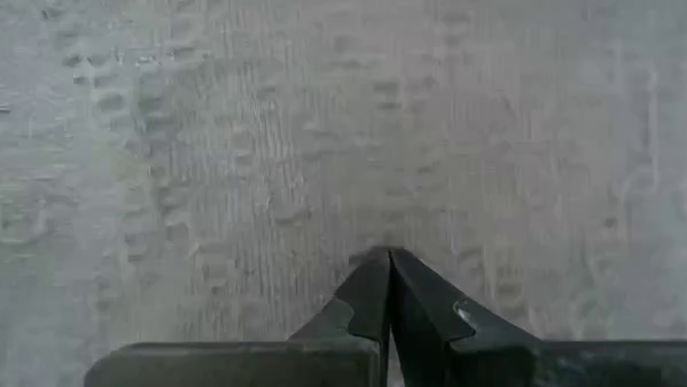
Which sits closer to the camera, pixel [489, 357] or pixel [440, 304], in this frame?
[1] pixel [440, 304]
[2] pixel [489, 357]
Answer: [2]
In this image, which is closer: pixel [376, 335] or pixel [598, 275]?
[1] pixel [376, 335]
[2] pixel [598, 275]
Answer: [1]
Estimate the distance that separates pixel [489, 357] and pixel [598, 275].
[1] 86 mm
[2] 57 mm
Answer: [1]
